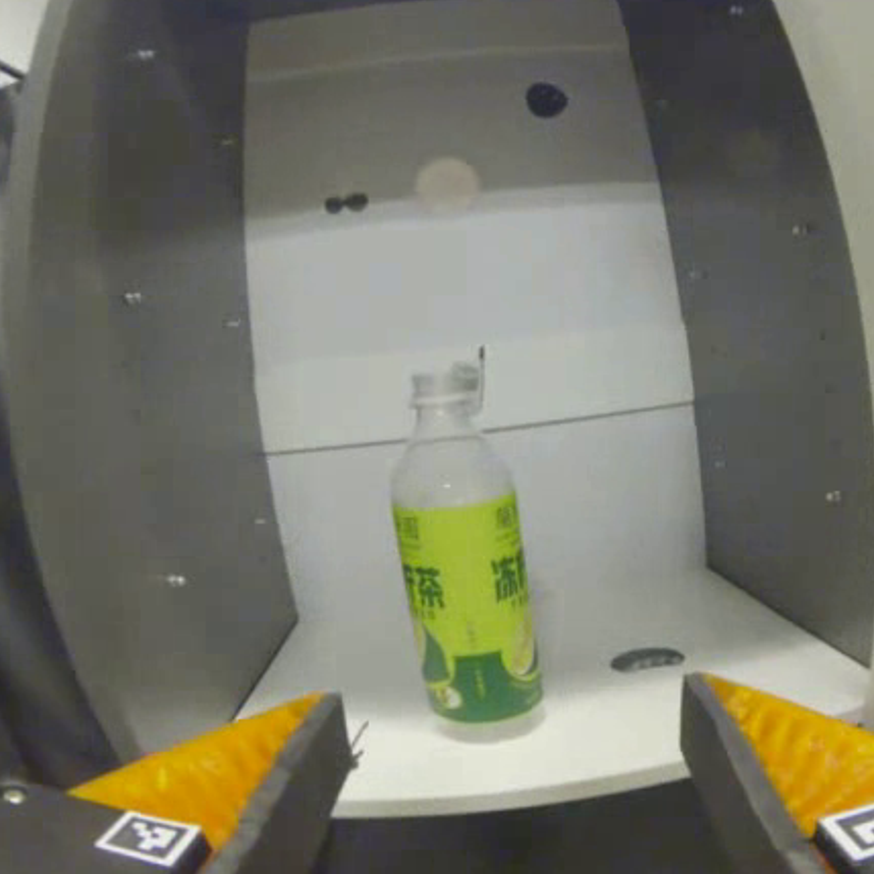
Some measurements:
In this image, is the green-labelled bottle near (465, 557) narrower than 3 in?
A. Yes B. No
A
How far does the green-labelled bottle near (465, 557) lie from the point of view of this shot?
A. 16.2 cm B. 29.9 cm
B
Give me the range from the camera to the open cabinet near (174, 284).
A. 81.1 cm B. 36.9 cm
B
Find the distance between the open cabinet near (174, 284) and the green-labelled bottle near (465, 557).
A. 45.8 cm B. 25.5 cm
B
